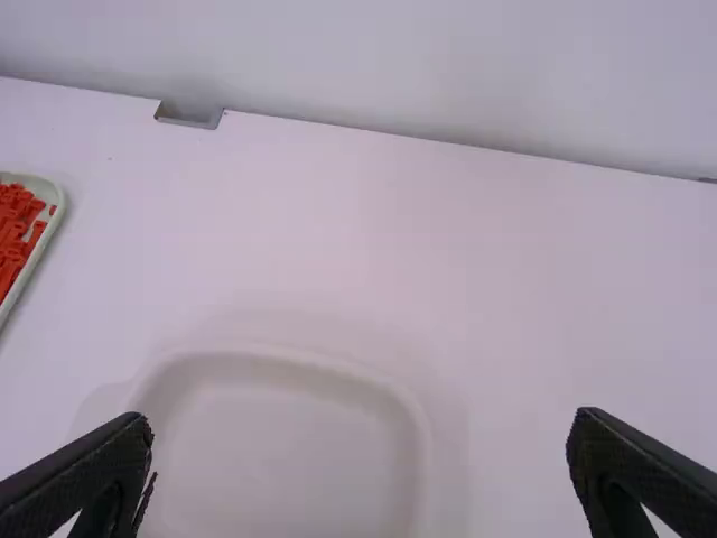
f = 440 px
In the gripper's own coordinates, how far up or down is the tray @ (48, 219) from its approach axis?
Down: 0.045 meters
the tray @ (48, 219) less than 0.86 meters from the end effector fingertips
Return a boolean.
True
